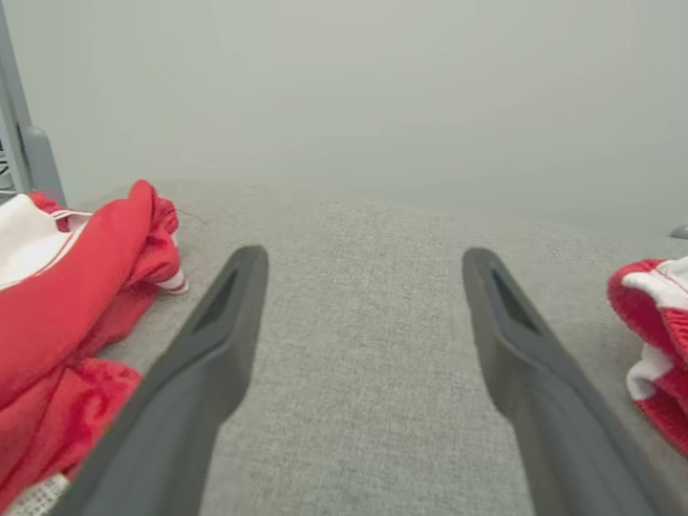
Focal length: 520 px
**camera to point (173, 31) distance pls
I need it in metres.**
0.673

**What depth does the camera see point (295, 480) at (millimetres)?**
193

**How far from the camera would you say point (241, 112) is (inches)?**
28.0

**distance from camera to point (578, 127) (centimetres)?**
59.5

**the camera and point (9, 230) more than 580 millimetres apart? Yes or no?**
no

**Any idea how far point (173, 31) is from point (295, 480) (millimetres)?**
645

